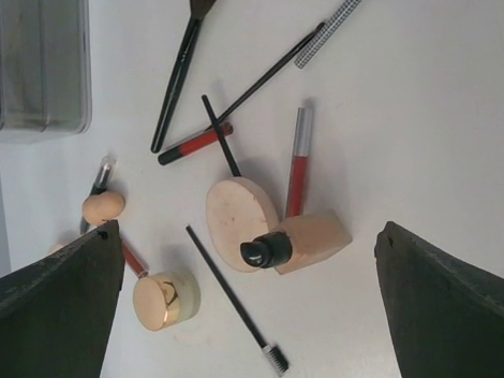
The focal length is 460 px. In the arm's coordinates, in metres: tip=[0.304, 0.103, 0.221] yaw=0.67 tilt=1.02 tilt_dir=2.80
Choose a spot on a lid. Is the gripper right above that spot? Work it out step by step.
Lid: pixel (268, 250)
Going straight down, the gripper lands at: (457, 181)
Gap right in the picture ≈ -0.092 m
Gap up in the picture ≈ -0.046 m
Picture right, in the arm's axes = (cos(yaw), sin(yaw)) = (cos(0.67), sin(0.67)) = (0.784, 0.621)
Picture up, in the arm's axes = (-sin(yaw), cos(yaw)) = (-0.621, 0.784)
Move = gap right × picture right + gap up × picture up = -0.092 × (0.784, 0.621) + (-0.046) × (-0.621, 0.784) = (-0.044, -0.093) m
Goal = tip + move = (0.304, 0.103) + (-0.044, -0.093) = (0.260, 0.010) m
Distance to move = √((-0.044)² + (-0.093)²) = 0.103 m
Lined up (within 0.02 m)? 0.103 ≥ 0.02, so no
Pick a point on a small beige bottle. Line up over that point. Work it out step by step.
Small beige bottle: pixel (309, 237)
Going straight down, the gripper lands at: (457, 181)
Gap right in the picture ≈ -0.086 m
Gap up in the picture ≈ -0.043 m
Picture right, in the arm's axes = (cos(yaw), sin(yaw)) = (cos(0.67), sin(0.67)) = (0.784, 0.621)
Picture up, in the arm's axes = (-sin(yaw), cos(yaw)) = (-0.621, 0.784)
Move = gap right × picture right + gap up × picture up = -0.086 × (0.784, 0.621) + (-0.043) × (-0.621, 0.784) = (-0.041, -0.087) m
Goal = tip + move = (0.304, 0.103) + (-0.041, -0.087) = (0.263, 0.016) m
Distance to move = √((-0.041)² + (-0.087)²) = 0.096 m
Lined up before moving (within 0.02 m)? 0.096 ≥ 0.02, so no
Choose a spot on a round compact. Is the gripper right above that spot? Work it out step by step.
Round compact: pixel (242, 218)
Going straight down, the gripper lands at: (457, 181)
Gap right in the picture ≈ -0.174 m
Gap up in the picture ≈ -0.043 m
Picture right, in the arm's axes = (cos(yaw), sin(yaw)) = (cos(0.67), sin(0.67)) = (0.784, 0.621)
Picture up, in the arm's axes = (-sin(yaw), cos(yaw)) = (-0.621, 0.784)
Move = gap right × picture right + gap up × picture up = -0.174 × (0.784, 0.621) + (-0.043) × (-0.621, 0.784) = (-0.110, -0.142) m
Goal = tip + move = (0.304, 0.103) + (-0.110, -0.142) = (0.194, -0.039) m
Distance to move = √((-0.110)² + (-0.142)²) = 0.180 m
Lined up (within 0.02 m)? 0.180 ≥ 0.02, so no
